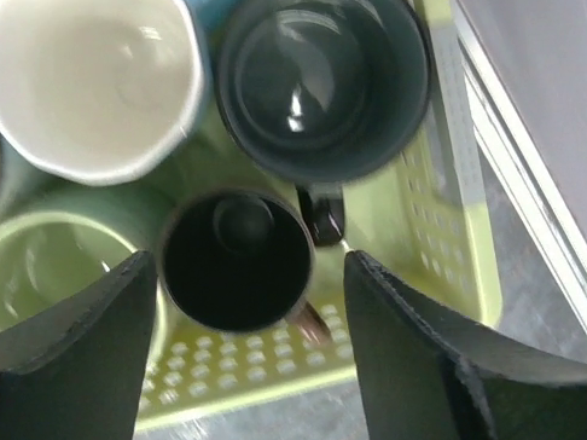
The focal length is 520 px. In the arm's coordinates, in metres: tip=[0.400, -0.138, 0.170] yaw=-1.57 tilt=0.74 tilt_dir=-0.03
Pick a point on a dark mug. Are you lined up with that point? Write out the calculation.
Dark mug: pixel (237, 247)
Spot straight below the gripper: (245, 208)
Offset right in the image ≈ -0.004 m
Offset up in the image ≈ -0.022 m
Image right, in the arm's axes = (cos(yaw), sin(yaw)) = (cos(-1.57), sin(-1.57)) = (0.001, -1.000)
Image up, in the arm's axes = (-sin(yaw), cos(yaw)) = (1.000, 0.001)
Move = offset right × image right + offset up × image up = -0.004 × (0.001, -1.000) + (-0.022) × (1.000, 0.001) = (-0.022, 0.004) m
New position = tip + move = (0.400, -0.138) + (-0.022, 0.004) = (0.378, -0.134) m
Length of the move = √((-0.022)² + 0.004²) = 0.022 m
Lined up (within 0.02 m)? 0.022 ≥ 0.02, so no
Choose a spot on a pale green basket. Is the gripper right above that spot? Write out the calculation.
Pale green basket: pixel (418, 214)
Spot straight below the gripper: (245, 208)
Offset right in the image ≈ 0.096 m
Offset up in the image ≈ -0.011 m
Image right, in the arm's axes = (cos(yaw), sin(yaw)) = (cos(-1.57), sin(-1.57)) = (0.001, -1.000)
Image up, in the arm's axes = (-sin(yaw), cos(yaw)) = (1.000, 0.001)
Move = offset right × image right + offset up × image up = 0.096 × (0.001, -1.000) + (-0.011) × (1.000, 0.001) = (-0.011, -0.096) m
New position = tip + move = (0.400, -0.138) + (-0.011, -0.096) = (0.389, -0.234) m
Length of the move = √((-0.011)² + (-0.096)²) = 0.097 m
Lined up (within 0.02 m)? 0.097 ≥ 0.02, so no
